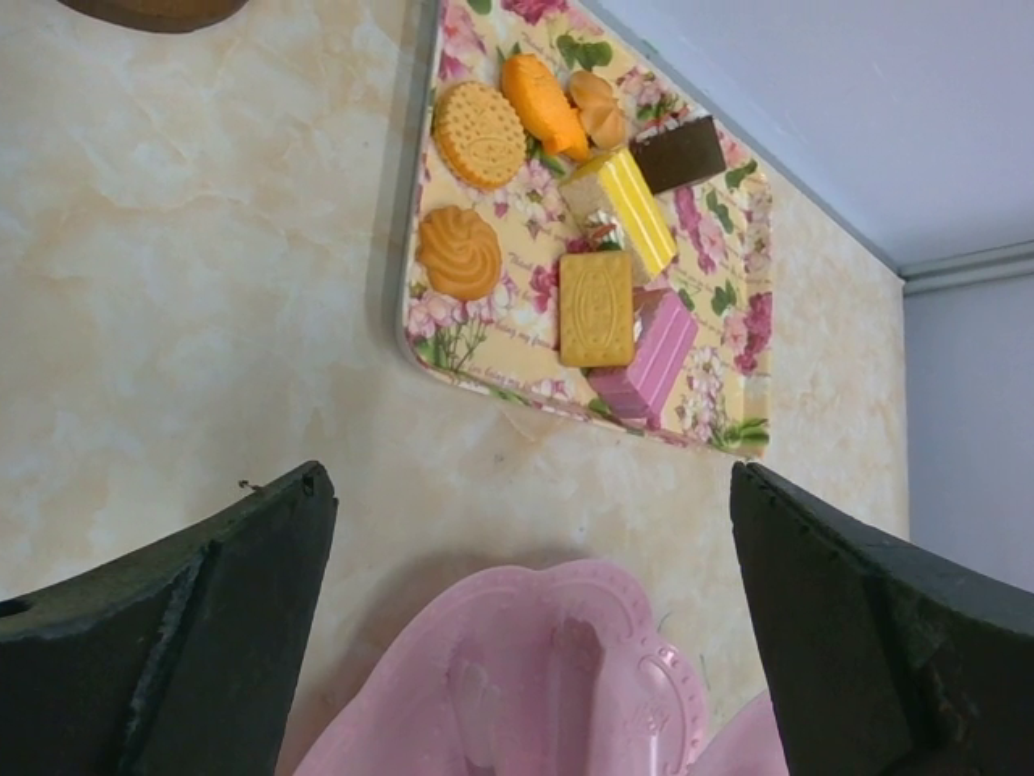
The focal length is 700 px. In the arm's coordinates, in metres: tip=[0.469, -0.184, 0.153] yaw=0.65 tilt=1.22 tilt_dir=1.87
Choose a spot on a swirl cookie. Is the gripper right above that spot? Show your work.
Swirl cookie: at (459, 243)
Going straight down, the gripper lands at: (267, 500)
Offset right in the picture ≈ 0.066 m
Offset up in the picture ≈ 0.110 m
Picture right, in the arm's axes = (cos(yaw), sin(yaw)) = (cos(0.65), sin(0.65)) = (0.796, 0.605)
Picture up, in the arm's axes = (-sin(yaw), cos(yaw)) = (-0.605, 0.796)
Move = offset right × picture right + offset up × picture up = 0.066 × (0.796, 0.605) + 0.110 × (-0.605, 0.796) = (-0.014, 0.127) m
Goal = tip + move = (0.469, -0.184) + (-0.014, 0.127) = (0.455, -0.057) m
Length of the move = √((-0.014)² + 0.127²) = 0.128 m
Lined up (within 0.02 m)? 0.128 ≥ 0.02, so no
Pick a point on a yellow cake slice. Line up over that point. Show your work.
Yellow cake slice: at (606, 193)
Going straight down, the gripper lands at: (267, 500)
Offset right in the picture ≈ 0.142 m
Offset up in the picture ≈ 0.154 m
Picture right, in the arm's axes = (cos(yaw), sin(yaw)) = (cos(0.65), sin(0.65)) = (0.796, 0.605)
Picture up, in the arm's axes = (-sin(yaw), cos(yaw)) = (-0.605, 0.796)
Move = offset right × picture right + offset up × picture up = 0.142 × (0.796, 0.605) + 0.154 × (-0.605, 0.796) = (0.020, 0.208) m
Goal = tip + move = (0.469, -0.184) + (0.020, 0.208) = (0.489, 0.024) m
Length of the move = √(0.020² + 0.208²) = 0.209 m
Lined up already (within 0.02 m)? 0.209 ≥ 0.02, so no
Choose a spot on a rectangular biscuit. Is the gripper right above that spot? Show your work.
Rectangular biscuit: at (596, 274)
Going straight down, the gripper lands at: (267, 500)
Offset right in the picture ≈ 0.145 m
Offset up in the picture ≈ 0.115 m
Picture right, in the arm's axes = (cos(yaw), sin(yaw)) = (cos(0.65), sin(0.65)) = (0.796, 0.605)
Picture up, in the arm's axes = (-sin(yaw), cos(yaw)) = (-0.605, 0.796)
Move = offset right × picture right + offset up × picture up = 0.145 × (0.796, 0.605) + 0.115 × (-0.605, 0.796) = (0.046, 0.179) m
Goal = tip + move = (0.469, -0.184) + (0.046, 0.179) = (0.515, -0.005) m
Length of the move = √(0.046² + 0.179²) = 0.185 m
Lined up (within 0.02 m)? 0.185 ≥ 0.02, so no
